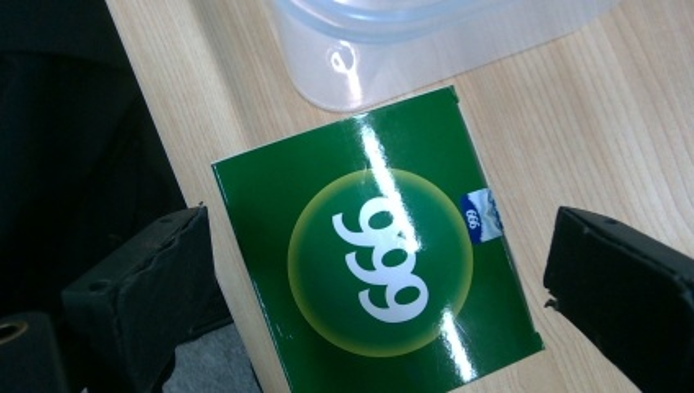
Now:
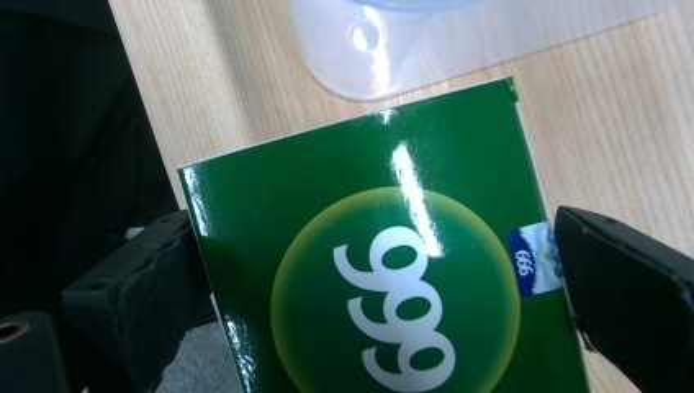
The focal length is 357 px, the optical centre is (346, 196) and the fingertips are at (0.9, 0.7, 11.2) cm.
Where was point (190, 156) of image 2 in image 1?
[198, 166]
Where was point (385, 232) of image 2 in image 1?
[369, 202]
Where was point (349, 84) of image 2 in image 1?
[330, 98]
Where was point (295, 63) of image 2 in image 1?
[284, 83]
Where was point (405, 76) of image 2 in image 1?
[377, 89]
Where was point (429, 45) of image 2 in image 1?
[395, 64]
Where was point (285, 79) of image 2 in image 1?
[276, 97]
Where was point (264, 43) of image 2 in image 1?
[257, 68]
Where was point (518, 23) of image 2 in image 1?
[466, 44]
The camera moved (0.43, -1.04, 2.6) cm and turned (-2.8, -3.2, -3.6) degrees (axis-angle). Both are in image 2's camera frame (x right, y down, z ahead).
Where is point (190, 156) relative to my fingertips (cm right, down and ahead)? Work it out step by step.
In image 1: (198, 166)
Lens distortion: small
Without the rotation = (198, 166) rotated by (2.8, 3.2, 3.6) degrees = (223, 141)
Shift in x = 223 − 190 = 33 px
Pixels from centre = 223 − 346 = -123 px
Depth = (focal length × move right − pixels from centre × move ahead) ÷ shift = (357 × 0.43 − (-123) × 2.6) ÷ 33 = (153.51 − (-319.8)) ÷ 33 = 473.31 ÷ 33 = 14.3 cm
Right of the camera = (x − centre x) × depth ÷ focal length = (190 − 346) × 14.3 ÷ 357 = -6.2 cm
Down from the camera = (y − centre y) × depth ÷ focal length = (156 − 196) × 14.3 ÷ 357 = -1.6 cm
Offset = (right, down, depth) − fingertips = (-6.2, -1.6, 14.3) − (0.9, 0.7, 11.2) = (-7.1, -2.3, 3.1) cm
Between the fingers? no
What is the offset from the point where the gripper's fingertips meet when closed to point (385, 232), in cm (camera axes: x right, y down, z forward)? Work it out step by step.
In image 1: (369, 202)
Lens distortion: small
Without the rotation = (369, 202) rotated by (2.8, 3.2, 3.6) degrees = (389, 187)
Shift in y = 187 − 232 = -45 px
Pixels from centre = 187 − 196 = -9 px
Depth = (focal length × move down − pixels from centre × move ahead) ÷ shift = (357 × (-1.04) − (-9) × 2.6) ÷ (-45) = (-371.28 − (-23.4)) ÷ (-45) = -347.88 ÷ (-45) = 7.7 cm
Right of the camera = (x − centre x) × depth ÷ focal length = (385 − 346) × 7.7 ÷ 357 = 0.8 cm
Down from the camera = (y − centre y) × depth ÷ focal length = (232 − 196) × 7.7 ÷ 357 = 0.8 cm
Offset = (right, down, depth) − fingertips = (0.8, 0.8, 7.7) − (0.9, 0.7, 11.2) = (-0.1, 0.1, -3.5) cm
Between the fingers? maybe
